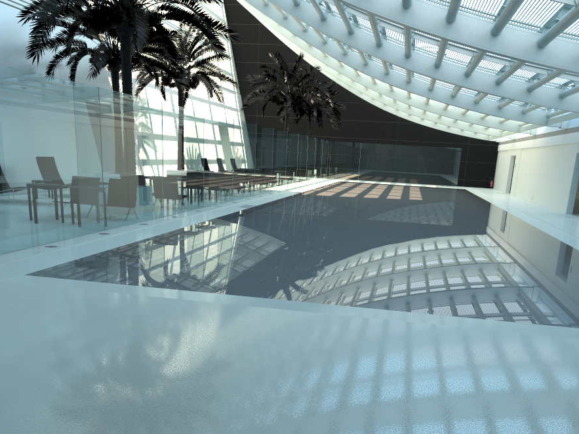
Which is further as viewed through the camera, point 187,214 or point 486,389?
point 187,214

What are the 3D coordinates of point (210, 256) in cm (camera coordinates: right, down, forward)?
(-131, 66, 955)

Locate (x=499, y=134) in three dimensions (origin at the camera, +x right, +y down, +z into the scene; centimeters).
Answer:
(1270, -488, 3555)

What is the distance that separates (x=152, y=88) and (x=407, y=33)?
57.3 feet

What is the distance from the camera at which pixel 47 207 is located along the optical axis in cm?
974

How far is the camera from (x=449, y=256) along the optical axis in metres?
10.8

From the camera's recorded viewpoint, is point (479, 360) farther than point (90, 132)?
No

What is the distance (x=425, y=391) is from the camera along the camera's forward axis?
413 centimetres

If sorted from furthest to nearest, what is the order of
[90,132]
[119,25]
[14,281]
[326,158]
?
[326,158] → [119,25] → [90,132] → [14,281]

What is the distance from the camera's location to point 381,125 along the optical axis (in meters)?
43.4

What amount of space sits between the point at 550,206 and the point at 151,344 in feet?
76.7

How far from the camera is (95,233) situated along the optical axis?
36.7 feet

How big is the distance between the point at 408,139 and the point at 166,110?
3112 cm

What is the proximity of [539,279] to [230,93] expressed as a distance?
3599 centimetres

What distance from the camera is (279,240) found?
11778mm

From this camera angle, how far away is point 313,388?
4.10 meters

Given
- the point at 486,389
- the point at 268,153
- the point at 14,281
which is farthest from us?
the point at 268,153

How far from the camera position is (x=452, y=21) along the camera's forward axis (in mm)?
12495

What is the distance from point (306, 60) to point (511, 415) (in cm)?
4168

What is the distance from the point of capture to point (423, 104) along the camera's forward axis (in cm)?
3044

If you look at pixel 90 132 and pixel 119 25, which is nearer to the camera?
pixel 90 132

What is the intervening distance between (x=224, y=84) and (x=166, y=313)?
37.2 metres

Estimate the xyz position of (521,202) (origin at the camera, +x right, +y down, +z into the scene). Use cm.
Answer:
(1103, -66, 2740)
